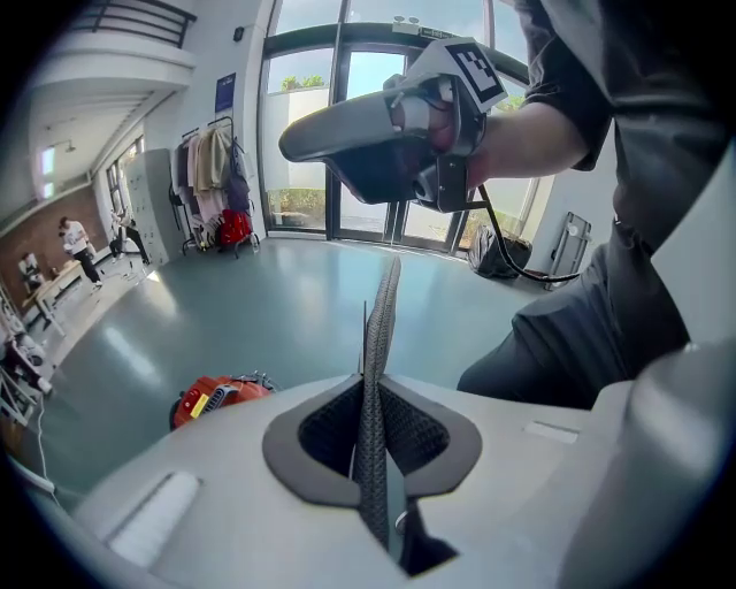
> does the camera sit more than 0.9 m from the spot at (x=372, y=275)
yes
> whats closer to the camera the spot at (x=453, y=163) or the spot at (x=257, y=361)
spot at (x=453, y=163)
> Is the spot at (x=351, y=290) less than 2 m from the camera?
yes
> Length of the straight line joining the spot at (x=257, y=361) and the spot at (x=453, y=163) in m? A rough figure will do.
1.1
